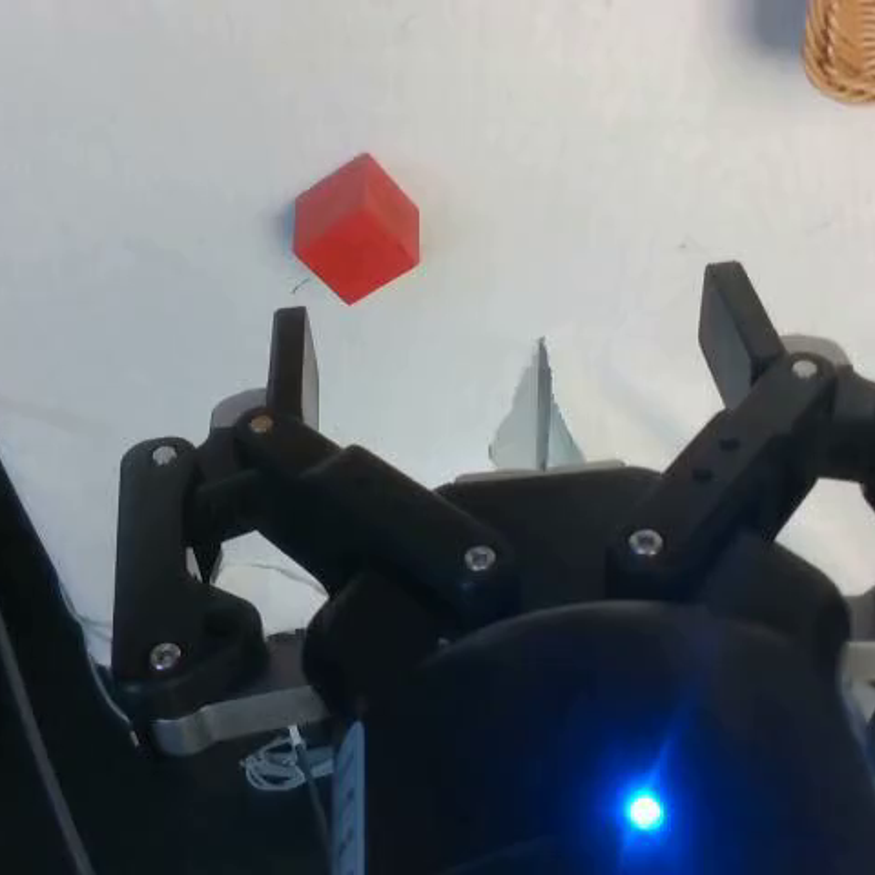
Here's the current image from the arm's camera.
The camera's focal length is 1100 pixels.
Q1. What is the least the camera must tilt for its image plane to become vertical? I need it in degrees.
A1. roughly 44 deg

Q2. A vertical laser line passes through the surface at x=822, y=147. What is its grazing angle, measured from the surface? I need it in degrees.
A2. roughly 90 deg

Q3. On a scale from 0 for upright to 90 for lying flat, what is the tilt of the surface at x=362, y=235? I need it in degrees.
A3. roughly 89 deg

